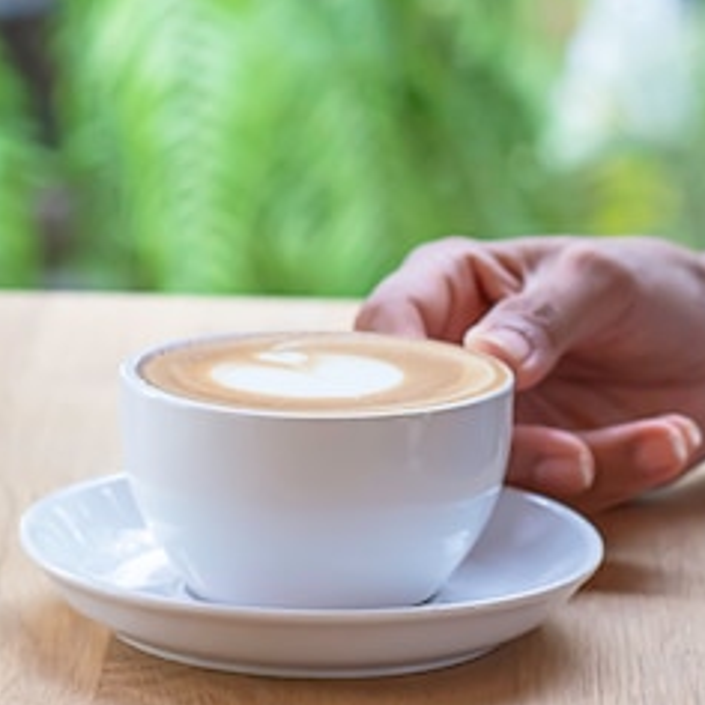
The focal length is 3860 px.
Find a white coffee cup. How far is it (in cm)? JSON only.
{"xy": [315, 464], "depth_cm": 98.6}
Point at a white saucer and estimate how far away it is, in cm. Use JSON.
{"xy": [309, 637], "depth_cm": 98.4}
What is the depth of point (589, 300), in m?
1.168
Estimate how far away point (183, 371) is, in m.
1.037
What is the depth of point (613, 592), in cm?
107.0
